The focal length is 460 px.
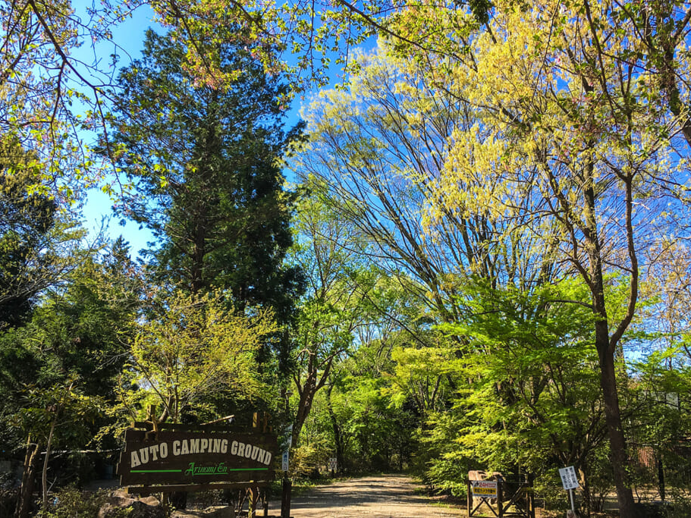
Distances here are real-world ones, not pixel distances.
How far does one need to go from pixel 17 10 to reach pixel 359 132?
10768mm

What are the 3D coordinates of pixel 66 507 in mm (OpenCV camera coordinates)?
(-4722, 4197, 7856)

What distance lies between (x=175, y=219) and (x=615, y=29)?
47.8ft

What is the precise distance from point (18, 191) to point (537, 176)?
13.9 m

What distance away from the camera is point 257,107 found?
1803 cm

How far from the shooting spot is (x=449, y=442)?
49.9 ft

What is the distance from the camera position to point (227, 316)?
13442 mm

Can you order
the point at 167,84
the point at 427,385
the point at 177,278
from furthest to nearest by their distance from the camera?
the point at 427,385 → the point at 177,278 → the point at 167,84

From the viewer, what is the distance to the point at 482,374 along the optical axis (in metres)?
11.1

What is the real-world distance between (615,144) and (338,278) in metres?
17.9

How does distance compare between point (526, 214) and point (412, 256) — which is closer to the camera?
point (526, 214)

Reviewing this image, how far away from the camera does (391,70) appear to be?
1424 cm

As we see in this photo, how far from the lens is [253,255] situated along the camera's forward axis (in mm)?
17717

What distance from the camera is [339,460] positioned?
105ft

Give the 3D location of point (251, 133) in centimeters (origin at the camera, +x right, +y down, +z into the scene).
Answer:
(-349, -464, 1714)

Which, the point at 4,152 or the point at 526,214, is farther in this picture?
the point at 526,214

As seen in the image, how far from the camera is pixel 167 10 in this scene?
513 centimetres

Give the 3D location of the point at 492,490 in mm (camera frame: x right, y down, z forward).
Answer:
(3641, 5723, 11354)

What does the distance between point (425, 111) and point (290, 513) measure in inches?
471

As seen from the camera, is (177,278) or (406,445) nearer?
(177,278)

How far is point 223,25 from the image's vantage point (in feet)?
18.6

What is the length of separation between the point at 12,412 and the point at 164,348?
6.44 meters

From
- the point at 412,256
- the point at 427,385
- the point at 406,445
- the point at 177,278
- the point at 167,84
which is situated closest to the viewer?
the point at 167,84
